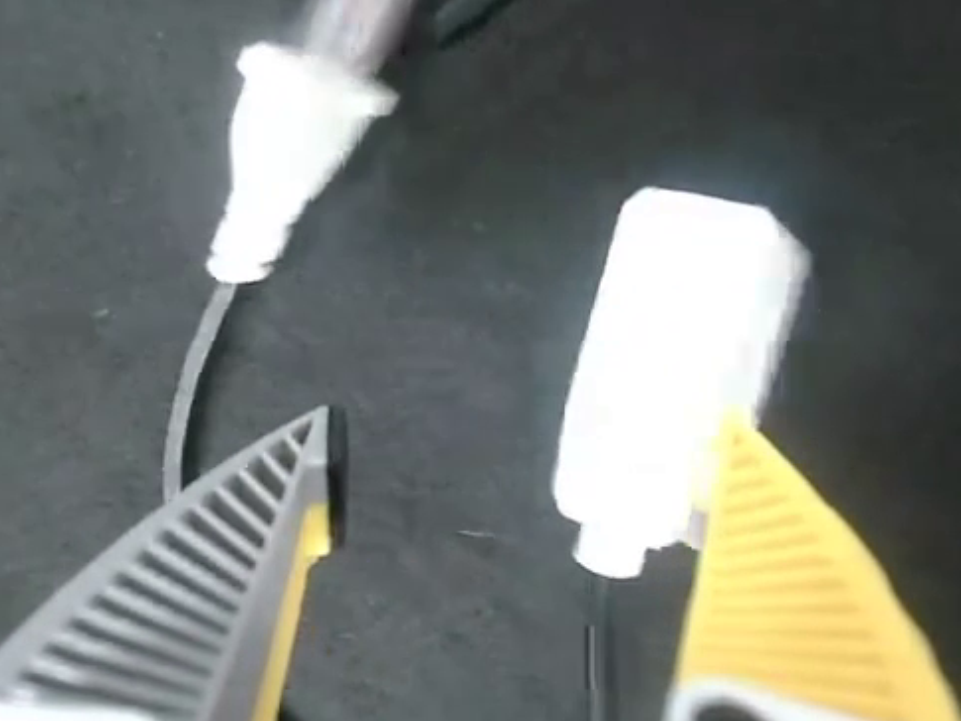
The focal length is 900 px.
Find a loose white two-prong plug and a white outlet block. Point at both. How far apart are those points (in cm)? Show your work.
Loose white two-prong plug: at (292, 153), depth ≈ 14.6 cm
White outlet block: at (674, 357), depth ≈ 13.5 cm
Offset in the image plane ≈ 6.7 cm
Depth offset = 14.6 - 13.5 = 1.1 cm
Total distance = √(offset in the image plane² + depth offset²) = √(6.7² + 1.1²) = 6.8 cm
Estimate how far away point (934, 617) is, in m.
0.160
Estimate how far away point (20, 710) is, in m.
0.073
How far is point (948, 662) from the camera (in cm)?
16.1
